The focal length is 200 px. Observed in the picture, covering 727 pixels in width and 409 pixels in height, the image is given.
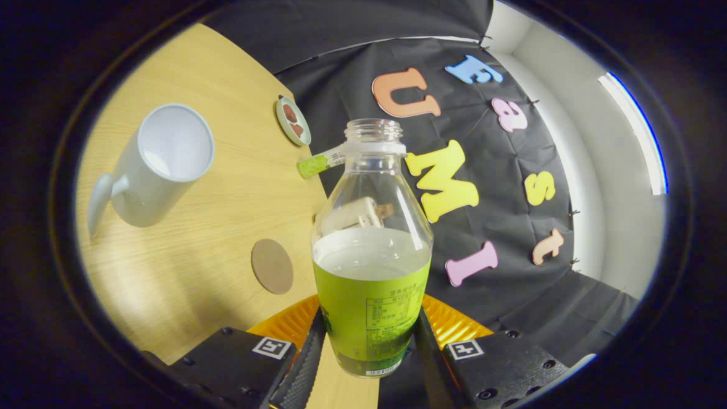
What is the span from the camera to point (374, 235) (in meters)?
0.084

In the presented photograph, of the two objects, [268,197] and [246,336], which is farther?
[268,197]

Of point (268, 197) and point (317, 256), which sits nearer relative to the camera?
point (317, 256)

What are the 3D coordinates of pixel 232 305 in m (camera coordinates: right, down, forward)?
(-0.173, 0.145, 0.181)

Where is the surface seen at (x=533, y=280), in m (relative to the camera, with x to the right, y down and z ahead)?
(0.973, 0.482, 0.734)

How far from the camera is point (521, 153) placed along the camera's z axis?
74.8 centimetres

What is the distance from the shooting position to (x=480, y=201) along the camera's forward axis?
791mm

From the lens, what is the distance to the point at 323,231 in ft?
0.304

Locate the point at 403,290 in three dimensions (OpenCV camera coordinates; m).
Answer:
(0.018, 0.044, 0.081)

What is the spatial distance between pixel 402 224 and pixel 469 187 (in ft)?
2.756

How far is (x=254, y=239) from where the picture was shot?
0.296 m

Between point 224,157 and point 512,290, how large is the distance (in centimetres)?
132.3

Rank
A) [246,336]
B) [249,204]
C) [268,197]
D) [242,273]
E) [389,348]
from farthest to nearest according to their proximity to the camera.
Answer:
[268,197], [249,204], [242,273], [389,348], [246,336]

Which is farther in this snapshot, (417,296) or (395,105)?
(395,105)

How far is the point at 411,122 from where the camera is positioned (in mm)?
770

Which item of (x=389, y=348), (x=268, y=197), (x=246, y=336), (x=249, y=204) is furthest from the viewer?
(x=268, y=197)

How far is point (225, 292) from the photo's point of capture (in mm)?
185

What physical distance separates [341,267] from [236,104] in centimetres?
53.3

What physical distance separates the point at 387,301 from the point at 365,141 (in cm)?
8.8

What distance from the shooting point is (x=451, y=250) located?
802mm

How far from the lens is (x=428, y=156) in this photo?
78.5 centimetres

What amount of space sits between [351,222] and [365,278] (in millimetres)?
29

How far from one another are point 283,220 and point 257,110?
15.26 inches
